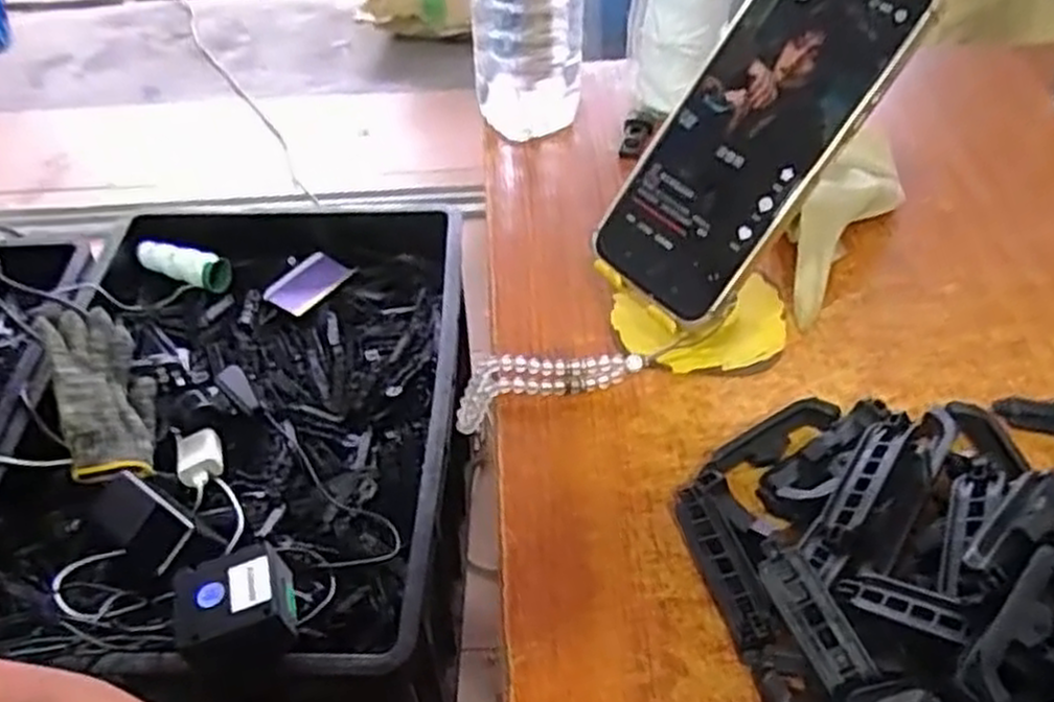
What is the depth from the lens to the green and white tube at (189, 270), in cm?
98.6
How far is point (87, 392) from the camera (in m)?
0.779
